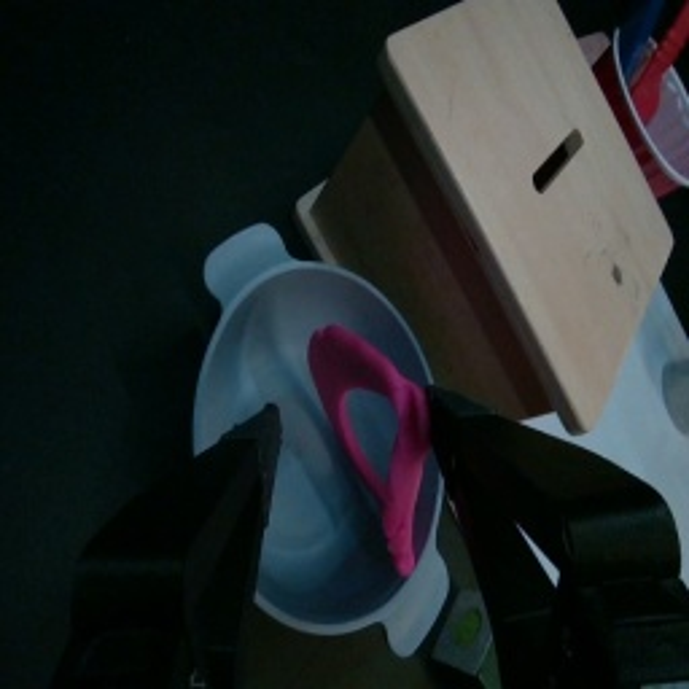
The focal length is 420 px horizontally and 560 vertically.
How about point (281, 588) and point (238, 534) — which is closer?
point (238, 534)

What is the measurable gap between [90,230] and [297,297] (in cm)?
9.8

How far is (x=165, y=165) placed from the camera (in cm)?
21.4

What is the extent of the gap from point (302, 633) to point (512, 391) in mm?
128

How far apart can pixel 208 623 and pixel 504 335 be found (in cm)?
13.8

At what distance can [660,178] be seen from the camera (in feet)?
0.85

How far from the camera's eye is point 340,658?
0.662 feet

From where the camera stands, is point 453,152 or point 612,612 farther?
point 453,152

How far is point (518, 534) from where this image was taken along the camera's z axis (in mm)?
112

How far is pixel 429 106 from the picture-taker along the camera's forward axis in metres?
0.16

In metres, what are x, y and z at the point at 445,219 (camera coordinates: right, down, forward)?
(0.042, -0.040, 0.176)

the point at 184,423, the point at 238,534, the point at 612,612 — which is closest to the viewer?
the point at 612,612

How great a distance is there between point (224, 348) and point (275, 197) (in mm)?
96

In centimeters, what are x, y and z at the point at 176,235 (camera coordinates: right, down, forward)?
(-8.4, -4.1, 20.9)

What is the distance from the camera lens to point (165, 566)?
0.230 feet

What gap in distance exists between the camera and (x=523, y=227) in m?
0.17

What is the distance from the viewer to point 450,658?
0.21 meters

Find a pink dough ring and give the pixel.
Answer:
[378, 458]

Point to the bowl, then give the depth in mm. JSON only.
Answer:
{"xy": [270, 378], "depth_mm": 209}
